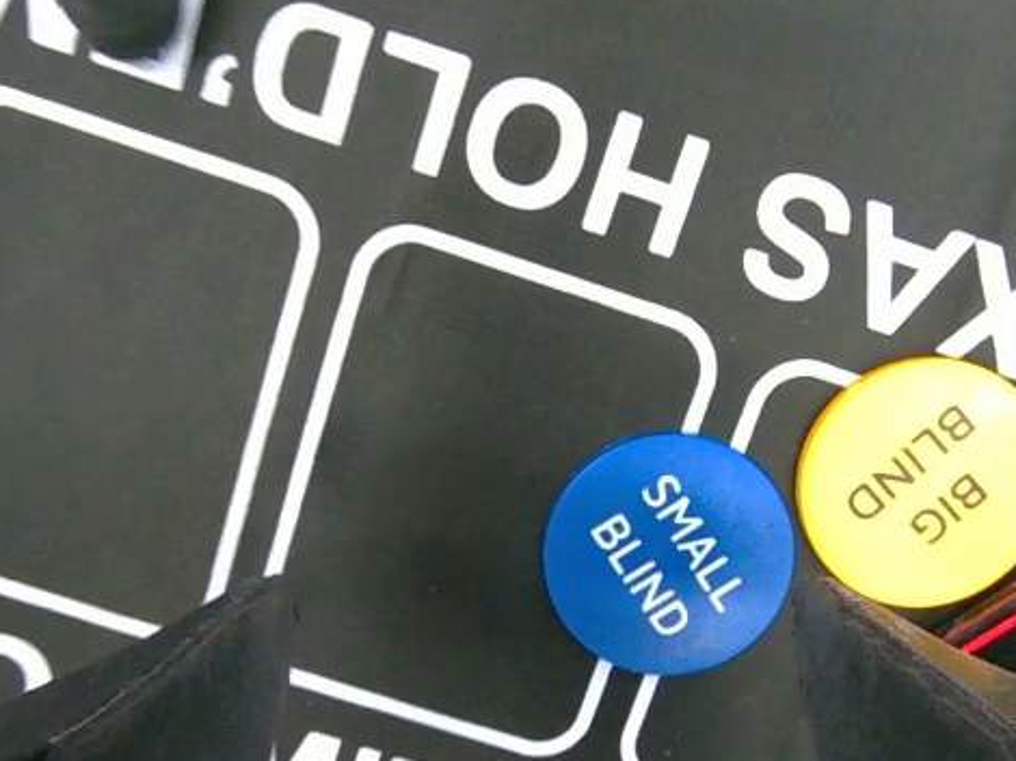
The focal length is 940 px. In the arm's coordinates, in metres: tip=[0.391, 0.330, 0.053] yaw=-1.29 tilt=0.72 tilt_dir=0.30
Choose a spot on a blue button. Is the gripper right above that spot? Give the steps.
Blue button: at (669, 530)
Going straight down, the gripper lands at: (541, 598)
Offset right in the image ~ 0.024 m
Offset up in the image ~ 0.014 m
Image right, in the arm's axes = (cos(yaw), sin(yaw)) = (cos(-1.29), sin(-1.29)) = (0.277, -0.961)
Image up, in the arm's axes = (-sin(yaw), cos(yaw)) = (0.961, 0.277)
Move = offset right * image right + offset up * image up = 0.024 * (0.277, -0.961) + 0.014 * (0.961, 0.277) = (0.020, -0.019) m
Target = tip + move = (0.391, 0.330) + (0.020, -0.019) = (0.411, 0.311) m
Length of the move = sqrt(0.020**2 + (-0.019)**2) = 0.028 m
Lined up (within 0.02 m)? 0.028 >= 0.02, so no
